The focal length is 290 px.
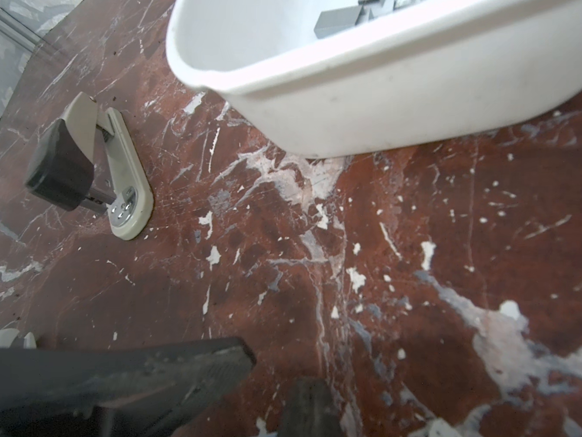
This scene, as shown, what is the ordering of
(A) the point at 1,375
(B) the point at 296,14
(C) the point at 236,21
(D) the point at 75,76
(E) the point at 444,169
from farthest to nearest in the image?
(D) the point at 75,76
(B) the point at 296,14
(C) the point at 236,21
(E) the point at 444,169
(A) the point at 1,375

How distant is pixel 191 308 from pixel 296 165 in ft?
0.295

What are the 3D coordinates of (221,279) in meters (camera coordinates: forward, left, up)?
(0.154, 0.036, -0.030)

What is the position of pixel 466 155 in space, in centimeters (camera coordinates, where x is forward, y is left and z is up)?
(11.0, -6.8, 2.2)

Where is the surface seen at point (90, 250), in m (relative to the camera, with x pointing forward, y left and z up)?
(0.234, 0.154, -0.024)

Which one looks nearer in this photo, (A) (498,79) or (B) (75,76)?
(A) (498,79)

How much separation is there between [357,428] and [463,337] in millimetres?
46

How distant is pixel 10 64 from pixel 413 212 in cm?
87.5

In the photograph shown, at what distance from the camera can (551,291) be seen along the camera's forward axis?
0.083 meters

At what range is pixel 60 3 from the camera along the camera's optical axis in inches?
23.79

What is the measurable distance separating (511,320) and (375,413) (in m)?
0.052

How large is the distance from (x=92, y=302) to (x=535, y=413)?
24.4 cm

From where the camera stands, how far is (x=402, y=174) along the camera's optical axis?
0.121 metres

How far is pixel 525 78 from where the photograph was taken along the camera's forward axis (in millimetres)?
78

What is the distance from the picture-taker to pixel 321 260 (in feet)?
0.417

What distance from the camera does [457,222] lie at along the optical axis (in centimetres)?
10.4

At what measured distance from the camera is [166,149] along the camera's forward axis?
8.91 inches

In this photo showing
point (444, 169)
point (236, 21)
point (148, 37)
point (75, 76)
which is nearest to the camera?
point (444, 169)

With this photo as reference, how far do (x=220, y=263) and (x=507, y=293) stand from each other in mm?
127

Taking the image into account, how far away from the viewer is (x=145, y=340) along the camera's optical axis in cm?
16.8

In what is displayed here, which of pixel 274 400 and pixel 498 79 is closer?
pixel 498 79

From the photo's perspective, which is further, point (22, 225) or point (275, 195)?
point (22, 225)

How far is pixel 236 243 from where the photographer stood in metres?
0.157
